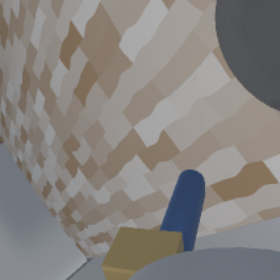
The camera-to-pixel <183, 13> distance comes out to 345 millimeters.
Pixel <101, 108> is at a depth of 580 millimeters.
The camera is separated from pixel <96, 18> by 468 millimeters.
